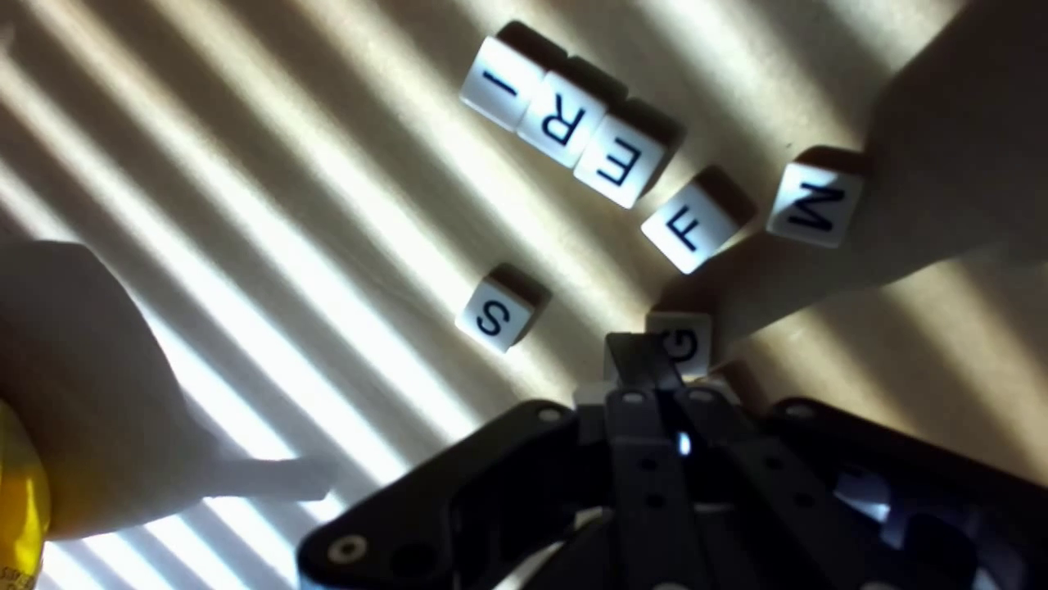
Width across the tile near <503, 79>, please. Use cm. 1.8
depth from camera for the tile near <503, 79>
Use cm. 15.7
